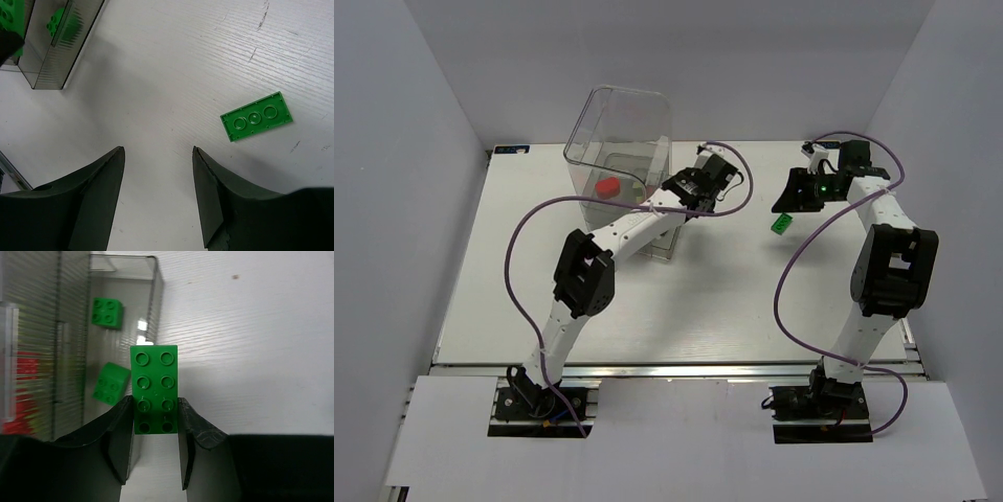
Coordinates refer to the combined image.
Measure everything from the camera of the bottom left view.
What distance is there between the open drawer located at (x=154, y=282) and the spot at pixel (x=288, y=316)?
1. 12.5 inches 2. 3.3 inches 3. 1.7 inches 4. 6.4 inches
4
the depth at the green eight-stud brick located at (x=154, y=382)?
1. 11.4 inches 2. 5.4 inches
2
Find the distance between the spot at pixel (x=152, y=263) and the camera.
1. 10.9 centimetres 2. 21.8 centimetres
2
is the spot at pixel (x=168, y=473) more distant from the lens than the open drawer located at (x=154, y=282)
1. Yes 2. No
1
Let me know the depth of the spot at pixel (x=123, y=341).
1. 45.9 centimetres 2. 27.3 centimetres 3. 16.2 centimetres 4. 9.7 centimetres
2
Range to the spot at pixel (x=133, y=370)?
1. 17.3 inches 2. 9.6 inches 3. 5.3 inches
3
